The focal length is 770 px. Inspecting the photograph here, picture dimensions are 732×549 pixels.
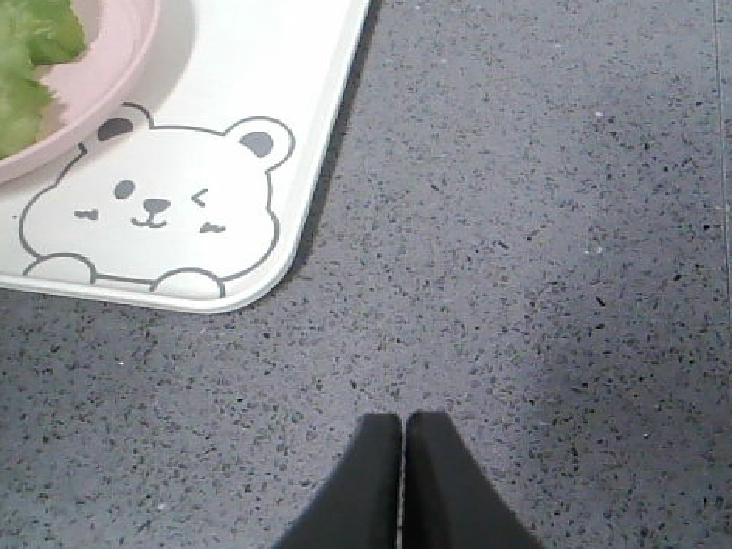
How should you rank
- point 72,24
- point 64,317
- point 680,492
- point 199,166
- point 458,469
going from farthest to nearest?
point 72,24
point 199,166
point 64,317
point 680,492
point 458,469

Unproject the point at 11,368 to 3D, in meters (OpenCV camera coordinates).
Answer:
(-0.137, 0.037, 0.309)

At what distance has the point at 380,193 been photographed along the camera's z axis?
0.340 m

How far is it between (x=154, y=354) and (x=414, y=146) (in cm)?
14.6

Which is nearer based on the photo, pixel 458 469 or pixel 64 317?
pixel 458 469

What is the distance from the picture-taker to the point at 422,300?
12.12 inches

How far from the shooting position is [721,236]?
0.311 meters

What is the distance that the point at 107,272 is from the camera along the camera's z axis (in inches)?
12.91

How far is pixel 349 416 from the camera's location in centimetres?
28.4

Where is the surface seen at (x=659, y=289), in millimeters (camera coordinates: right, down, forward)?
(116, 6, 300)

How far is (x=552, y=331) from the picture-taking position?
0.966ft

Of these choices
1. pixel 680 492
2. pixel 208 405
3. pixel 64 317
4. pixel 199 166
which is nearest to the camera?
pixel 680 492

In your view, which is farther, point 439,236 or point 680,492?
point 439,236

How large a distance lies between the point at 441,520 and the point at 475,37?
342 millimetres

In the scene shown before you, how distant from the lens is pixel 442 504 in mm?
88

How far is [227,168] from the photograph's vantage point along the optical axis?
0.354 m

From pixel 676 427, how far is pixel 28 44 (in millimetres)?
338

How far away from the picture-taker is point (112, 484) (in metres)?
0.279

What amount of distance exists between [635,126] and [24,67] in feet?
0.947

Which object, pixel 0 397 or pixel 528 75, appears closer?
pixel 0 397

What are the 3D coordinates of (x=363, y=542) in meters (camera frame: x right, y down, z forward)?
(0.000, 0.028, 0.080)

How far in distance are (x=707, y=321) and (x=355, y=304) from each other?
0.137m

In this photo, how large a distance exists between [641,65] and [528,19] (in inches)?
2.50
